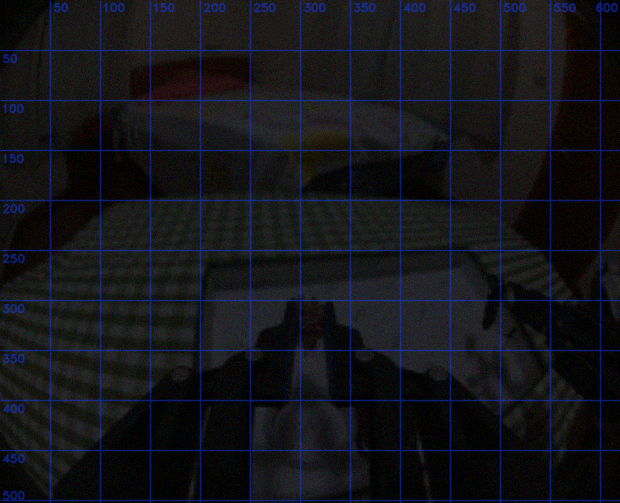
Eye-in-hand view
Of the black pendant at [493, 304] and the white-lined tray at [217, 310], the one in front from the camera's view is the black pendant.
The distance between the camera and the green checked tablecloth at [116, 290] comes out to 20.9 cm.
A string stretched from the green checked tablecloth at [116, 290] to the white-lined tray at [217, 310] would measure 13.7 cm.
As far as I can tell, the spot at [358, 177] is 60.6 cm from the camera.
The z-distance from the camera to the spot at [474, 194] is 138.3 cm.
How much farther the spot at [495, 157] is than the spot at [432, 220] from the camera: 72.0 cm.
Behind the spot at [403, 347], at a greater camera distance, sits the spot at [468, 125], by 94.0 cm.
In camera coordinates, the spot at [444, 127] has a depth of 127.7 cm.
